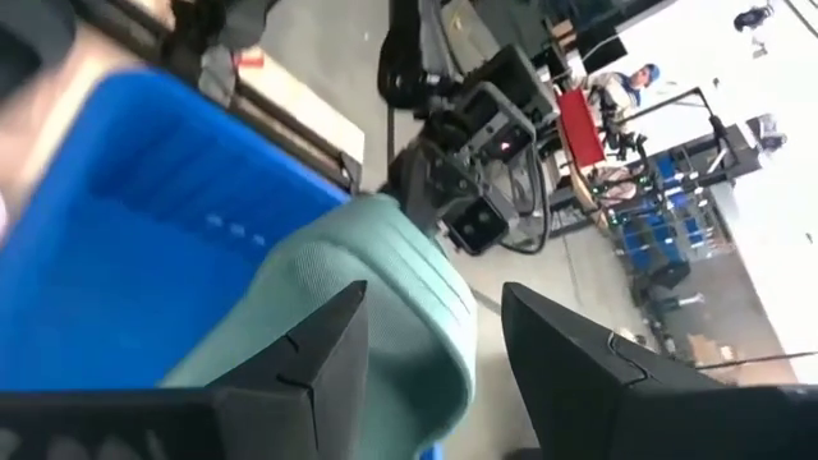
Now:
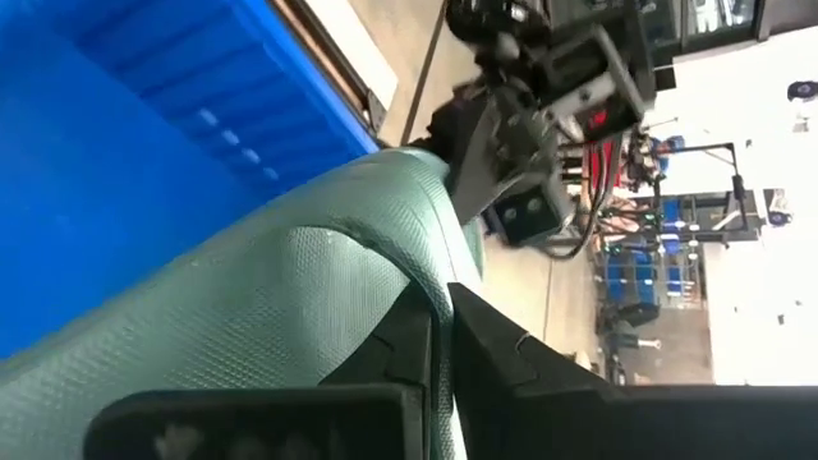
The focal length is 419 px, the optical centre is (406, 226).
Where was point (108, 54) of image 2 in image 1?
[124, 195]
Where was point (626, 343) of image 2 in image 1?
[668, 306]
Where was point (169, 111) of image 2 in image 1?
[181, 224]
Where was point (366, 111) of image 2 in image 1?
[344, 170]
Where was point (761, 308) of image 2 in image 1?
[787, 232]
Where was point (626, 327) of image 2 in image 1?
[663, 291]
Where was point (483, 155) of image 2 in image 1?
[424, 191]
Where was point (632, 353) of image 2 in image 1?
[677, 315]
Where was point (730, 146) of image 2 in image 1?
[697, 90]
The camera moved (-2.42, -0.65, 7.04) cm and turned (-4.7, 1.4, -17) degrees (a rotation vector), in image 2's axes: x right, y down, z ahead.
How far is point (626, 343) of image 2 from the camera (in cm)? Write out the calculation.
In image 1: (668, 306)
Lens distortion: small
With the camera's turn undone = (668, 306) rotated by (4.7, -1.4, 17) degrees = (621, 339)
Shift in x = 621 - 626 = -5 px, too small to triangulate
Estimated depth: about 605.7 cm
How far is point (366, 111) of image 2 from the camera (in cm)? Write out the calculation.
In image 1: (344, 170)
Lens distortion: small
With the camera's turn undone = (344, 170) rotated by (4.7, -1.4, 17) degrees = (357, 117)
Shift in x = 357 - 366 = -9 px, too small to triangulate
Estimated depth: about 74.7 cm
